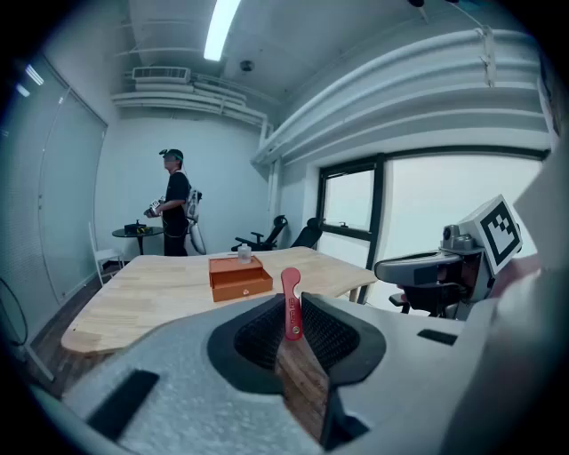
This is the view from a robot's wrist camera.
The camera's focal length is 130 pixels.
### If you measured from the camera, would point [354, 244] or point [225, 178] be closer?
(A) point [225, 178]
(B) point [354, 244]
(B)

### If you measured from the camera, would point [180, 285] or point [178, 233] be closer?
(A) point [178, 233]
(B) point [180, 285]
(B)

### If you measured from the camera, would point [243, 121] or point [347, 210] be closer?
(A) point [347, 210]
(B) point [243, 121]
(A)

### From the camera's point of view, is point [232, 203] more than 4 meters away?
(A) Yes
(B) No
(B)

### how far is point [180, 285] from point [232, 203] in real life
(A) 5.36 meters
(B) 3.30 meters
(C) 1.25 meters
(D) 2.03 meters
(D)

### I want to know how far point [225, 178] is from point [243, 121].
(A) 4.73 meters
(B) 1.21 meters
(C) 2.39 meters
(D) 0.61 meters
(B)

